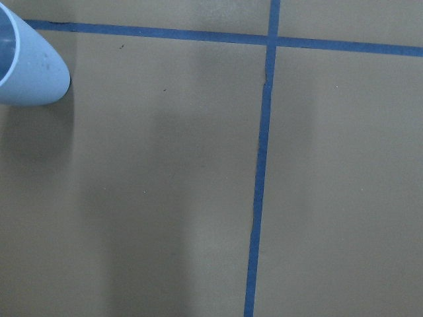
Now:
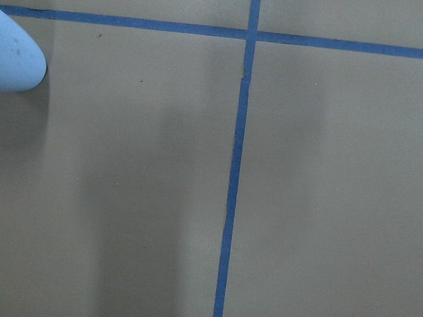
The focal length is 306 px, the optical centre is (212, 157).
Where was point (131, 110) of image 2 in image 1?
[156, 119]
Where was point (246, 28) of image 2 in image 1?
[266, 34]
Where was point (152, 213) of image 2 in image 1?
[179, 220]
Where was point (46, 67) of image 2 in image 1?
[70, 80]
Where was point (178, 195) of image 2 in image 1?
[204, 201]
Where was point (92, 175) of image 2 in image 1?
[119, 184]
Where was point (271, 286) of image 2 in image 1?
[300, 287]
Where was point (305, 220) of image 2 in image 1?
[331, 221]
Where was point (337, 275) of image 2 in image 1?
[364, 274]
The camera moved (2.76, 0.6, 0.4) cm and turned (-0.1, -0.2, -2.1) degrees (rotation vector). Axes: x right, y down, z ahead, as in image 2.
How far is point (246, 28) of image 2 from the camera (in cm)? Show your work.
Match in image 1: (266, 34)
Lens distortion: small
Without the rotation = (266, 34) rotated by (0.1, 0.2, 2.1) degrees = (272, 35)
Disparity in x = 272 − 246 = 26 px
Pixels from centre = 272 − 212 = 60 px
Depth = (focal length × move right − pixels from centre × move ahead) / disparity = (306 × 2.76 − 60 × 0.4) / 26 = (844.56 − 24) / 26 = 820.56 / 26 = 31.6 cm
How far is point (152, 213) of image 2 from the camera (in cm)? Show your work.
Match in image 1: (179, 220)
Lens distortion: small
Without the rotation = (179, 220) rotated by (0.1, 0.2, 2.1) degrees = (178, 218)
Disparity in x = 178 − 152 = 26 px
Pixels from centre = 178 − 212 = -34 px
Depth = (focal length × move right − pixels from centre × move ahead) / disparity = (306 × 2.76 − (-34) × 0.4) / 26 = (844.56 − (-13.6)) / 26 = 858.16 / 26 = 33.0 cm
